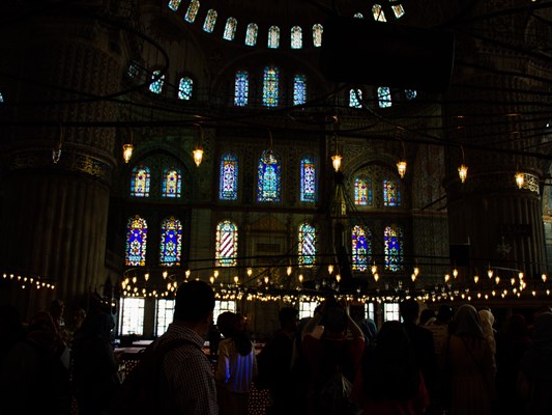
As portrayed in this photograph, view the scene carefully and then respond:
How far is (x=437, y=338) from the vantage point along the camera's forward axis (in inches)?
261

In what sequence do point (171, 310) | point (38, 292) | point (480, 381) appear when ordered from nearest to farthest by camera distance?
point (480, 381)
point (38, 292)
point (171, 310)

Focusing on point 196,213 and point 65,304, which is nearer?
point 65,304

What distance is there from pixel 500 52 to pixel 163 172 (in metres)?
17.7

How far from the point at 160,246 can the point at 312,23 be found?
50.7 feet

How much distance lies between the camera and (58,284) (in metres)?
18.3

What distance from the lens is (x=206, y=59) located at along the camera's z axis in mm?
31591

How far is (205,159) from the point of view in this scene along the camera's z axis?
3018 cm

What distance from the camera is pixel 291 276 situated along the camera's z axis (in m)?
29.3

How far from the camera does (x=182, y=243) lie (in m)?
29.5

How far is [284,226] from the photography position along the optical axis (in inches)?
1198

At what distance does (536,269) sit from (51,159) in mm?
17490

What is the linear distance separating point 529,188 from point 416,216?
1059 cm

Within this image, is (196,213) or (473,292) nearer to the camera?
(473,292)

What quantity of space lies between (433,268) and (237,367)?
2625cm

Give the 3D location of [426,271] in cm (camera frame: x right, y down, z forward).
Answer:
(815, 346, 3019)

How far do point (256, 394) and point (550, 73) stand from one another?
857 inches

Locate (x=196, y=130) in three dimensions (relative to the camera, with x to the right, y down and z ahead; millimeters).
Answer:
(-4405, -4265, 31023)

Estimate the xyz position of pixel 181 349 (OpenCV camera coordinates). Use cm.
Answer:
(-44, 66, 260)

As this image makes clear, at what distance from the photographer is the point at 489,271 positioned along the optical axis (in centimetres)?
1834

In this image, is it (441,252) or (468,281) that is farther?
(441,252)

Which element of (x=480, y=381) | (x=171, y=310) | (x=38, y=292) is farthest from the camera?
(x=171, y=310)

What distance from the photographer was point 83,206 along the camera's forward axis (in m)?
19.4
